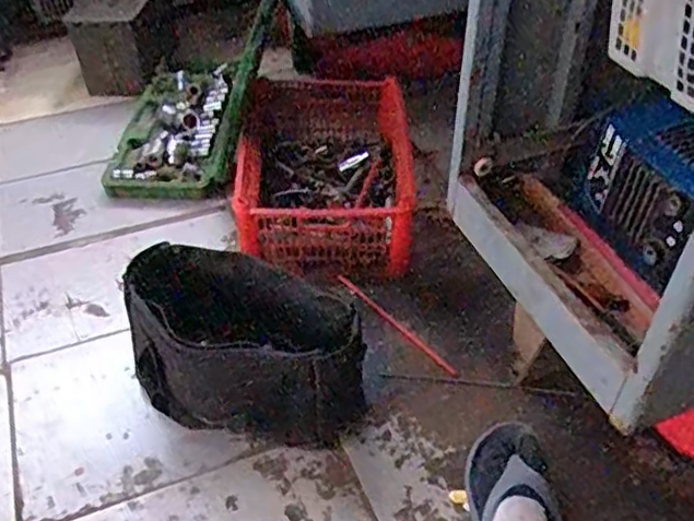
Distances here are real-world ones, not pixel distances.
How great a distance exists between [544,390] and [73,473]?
2.043 feet

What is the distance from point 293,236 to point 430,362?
0.977 feet

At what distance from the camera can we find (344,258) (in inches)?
43.89

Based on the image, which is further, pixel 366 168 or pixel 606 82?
pixel 366 168

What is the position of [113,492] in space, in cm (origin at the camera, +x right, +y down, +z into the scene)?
(-29.7, 29.5, 85.7)

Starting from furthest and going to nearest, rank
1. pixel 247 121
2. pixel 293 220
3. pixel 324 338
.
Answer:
pixel 247 121
pixel 293 220
pixel 324 338

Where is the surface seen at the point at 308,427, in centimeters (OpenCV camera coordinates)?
(-5.3, 23.0, 92.7)

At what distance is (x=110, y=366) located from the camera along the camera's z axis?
39.12 inches

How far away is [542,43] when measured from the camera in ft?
2.697

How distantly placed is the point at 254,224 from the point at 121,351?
27.9 cm

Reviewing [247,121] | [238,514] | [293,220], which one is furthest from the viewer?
[247,121]

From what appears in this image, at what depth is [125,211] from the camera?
4.114 ft

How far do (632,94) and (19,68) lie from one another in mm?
1481

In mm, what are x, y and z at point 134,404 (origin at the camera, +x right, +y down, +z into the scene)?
(-299, 203, 950)

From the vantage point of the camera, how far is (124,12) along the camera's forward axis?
1.515 meters

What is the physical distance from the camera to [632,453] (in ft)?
2.800

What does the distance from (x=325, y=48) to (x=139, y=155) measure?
0.415m

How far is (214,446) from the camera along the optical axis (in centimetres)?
90.3

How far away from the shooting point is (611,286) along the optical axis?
84.2 cm

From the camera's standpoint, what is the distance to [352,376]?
3.196ft

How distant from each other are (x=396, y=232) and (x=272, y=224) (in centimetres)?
20.2

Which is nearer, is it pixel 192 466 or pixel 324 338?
pixel 192 466
